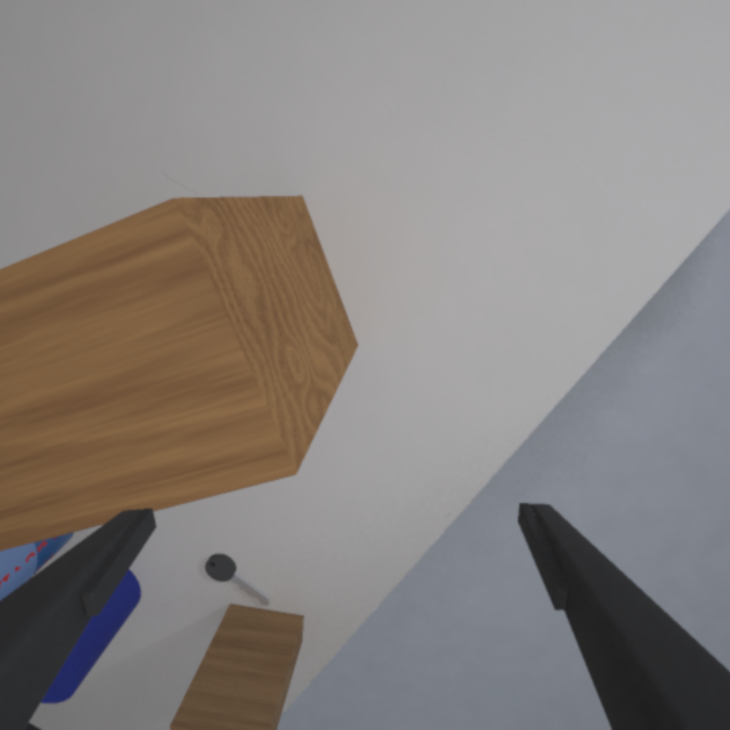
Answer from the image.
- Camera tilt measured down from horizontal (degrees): 69
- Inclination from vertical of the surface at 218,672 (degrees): 0
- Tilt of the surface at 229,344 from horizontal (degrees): 1
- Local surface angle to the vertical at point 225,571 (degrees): 89
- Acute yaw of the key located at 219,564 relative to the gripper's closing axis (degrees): 51
